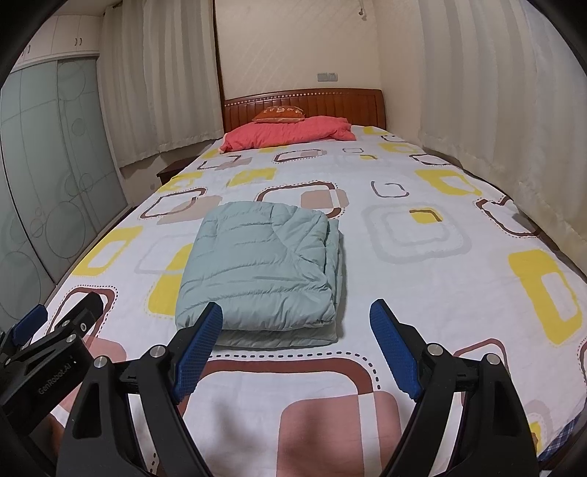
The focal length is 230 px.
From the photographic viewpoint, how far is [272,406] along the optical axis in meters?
0.210

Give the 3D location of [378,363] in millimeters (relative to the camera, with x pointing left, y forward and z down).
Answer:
(-102, 243, 144)

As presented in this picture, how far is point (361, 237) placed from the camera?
45.9 centimetres

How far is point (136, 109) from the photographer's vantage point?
1.432 meters

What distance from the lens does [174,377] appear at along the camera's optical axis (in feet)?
0.209

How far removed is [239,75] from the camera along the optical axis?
1453mm

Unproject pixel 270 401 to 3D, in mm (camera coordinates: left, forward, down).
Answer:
(31, 214, 176)

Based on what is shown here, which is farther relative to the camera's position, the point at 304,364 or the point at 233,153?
the point at 233,153

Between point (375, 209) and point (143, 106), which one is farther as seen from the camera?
point (143, 106)

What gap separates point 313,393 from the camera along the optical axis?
0.222 meters

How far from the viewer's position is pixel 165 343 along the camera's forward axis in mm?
278

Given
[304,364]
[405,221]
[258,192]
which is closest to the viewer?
[304,364]

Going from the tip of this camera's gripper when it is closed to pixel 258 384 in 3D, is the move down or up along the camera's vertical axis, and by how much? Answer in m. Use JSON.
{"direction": "down", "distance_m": 0.127}

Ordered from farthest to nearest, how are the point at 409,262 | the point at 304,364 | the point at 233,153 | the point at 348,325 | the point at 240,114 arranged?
the point at 240,114 > the point at 233,153 > the point at 409,262 > the point at 348,325 > the point at 304,364

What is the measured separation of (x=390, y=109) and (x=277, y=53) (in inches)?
41.14

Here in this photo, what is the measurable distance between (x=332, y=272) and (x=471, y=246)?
34.7cm

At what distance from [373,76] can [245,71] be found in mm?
1087

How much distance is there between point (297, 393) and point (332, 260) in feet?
0.621

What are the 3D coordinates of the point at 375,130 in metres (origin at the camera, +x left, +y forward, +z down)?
(-0.596, 1.496, -0.904)

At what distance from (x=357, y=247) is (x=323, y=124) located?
1163mm

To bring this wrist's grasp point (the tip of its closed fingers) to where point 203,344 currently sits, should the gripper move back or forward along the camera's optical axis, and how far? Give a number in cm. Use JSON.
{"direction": "back", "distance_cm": 4.1}

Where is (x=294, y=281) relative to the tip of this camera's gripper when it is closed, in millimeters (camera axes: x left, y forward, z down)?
(5, 154, 6)

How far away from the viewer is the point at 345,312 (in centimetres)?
31.5

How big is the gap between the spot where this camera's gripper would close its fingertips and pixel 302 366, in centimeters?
16.6

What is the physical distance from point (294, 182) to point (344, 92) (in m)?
1.391

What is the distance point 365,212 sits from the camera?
541 millimetres

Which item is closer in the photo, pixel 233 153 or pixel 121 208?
pixel 233 153
